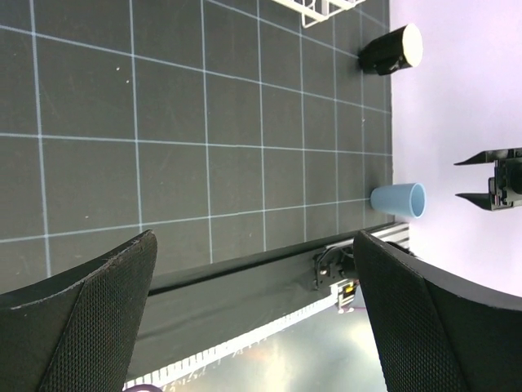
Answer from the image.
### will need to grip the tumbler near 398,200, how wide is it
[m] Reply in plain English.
A gripper closing on the tumbler near 398,200 needs an opening of about 0.073 m.

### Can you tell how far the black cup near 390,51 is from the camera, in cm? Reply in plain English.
In camera coordinates, the black cup near 390,51 has a depth of 66.3 cm.

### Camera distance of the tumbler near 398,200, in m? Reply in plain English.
The z-distance from the camera to the tumbler near 398,200 is 0.712 m.

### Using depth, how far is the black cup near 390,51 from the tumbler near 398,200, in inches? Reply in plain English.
In the real scene, the black cup near 390,51 and the tumbler near 398,200 are separated by 12.5 in, point to point.

